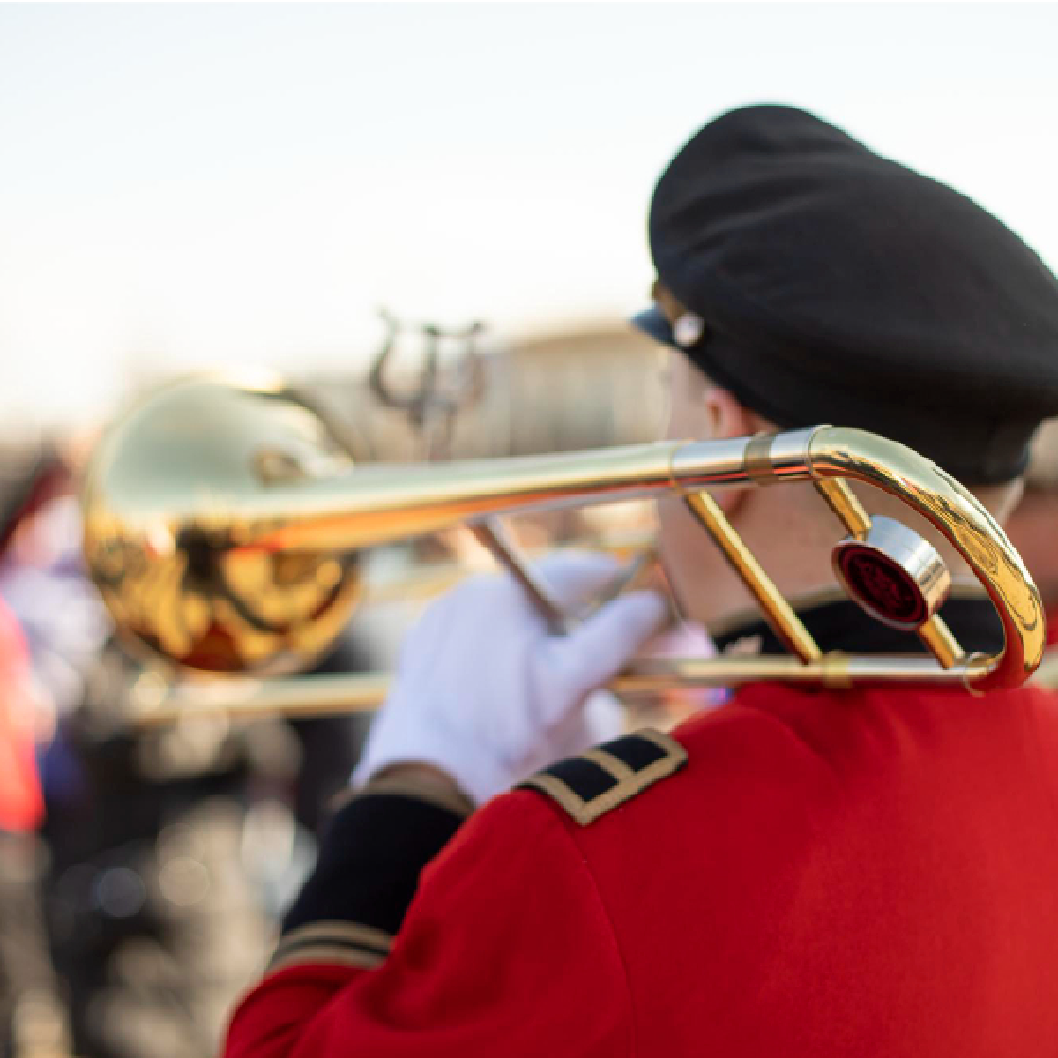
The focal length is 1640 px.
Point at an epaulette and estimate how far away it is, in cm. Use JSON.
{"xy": [609, 774], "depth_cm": 77.2}
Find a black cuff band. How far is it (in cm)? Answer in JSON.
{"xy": [376, 857], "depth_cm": 87.1}
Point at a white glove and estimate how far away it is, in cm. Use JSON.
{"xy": [508, 679], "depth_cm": 99.0}
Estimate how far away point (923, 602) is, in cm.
75.5
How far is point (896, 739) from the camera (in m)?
0.800
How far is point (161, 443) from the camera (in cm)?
119.1
